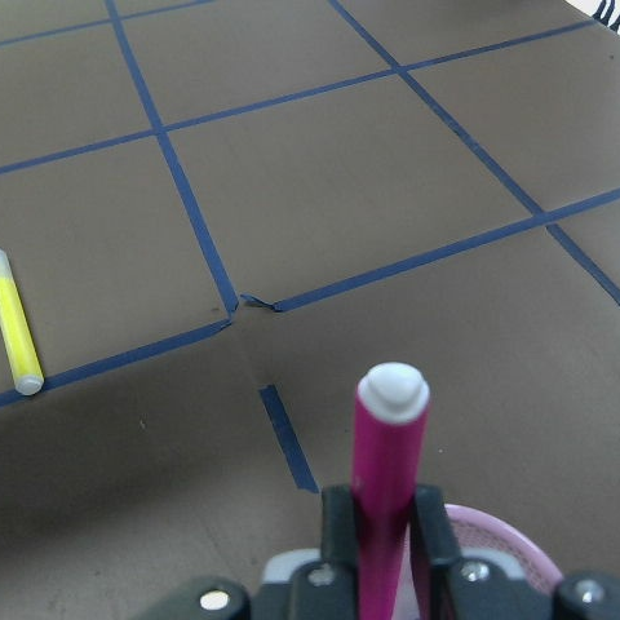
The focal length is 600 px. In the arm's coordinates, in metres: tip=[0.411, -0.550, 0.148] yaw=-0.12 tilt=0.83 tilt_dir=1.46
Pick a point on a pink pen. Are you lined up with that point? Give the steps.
Pink pen: at (393, 393)
Where the gripper would land, going straight down: (382, 530)
Error right in the image ≈ 0.001 m
Error up in the image ≈ 0.007 m
Image right, in the arm's axes = (cos(yaw), sin(yaw)) = (cos(-0.12), sin(-0.12)) = (0.993, -0.120)
Image up, in the arm's axes = (-sin(yaw), cos(yaw)) = (0.120, 0.993)
Move = error right * image right + error up * image up = 0.001 * (0.993, -0.120) + 0.007 * (0.120, 0.993) = (0.002, 0.007) m
New position = tip + move = (0.411, -0.550) + (0.002, 0.007) = (0.413, -0.543) m
Length of the move = sqrt(0.002^2 + 0.007^2) = 0.007 m
Lined up (within 0.02 m)? 0.007 < 0.02, so yes
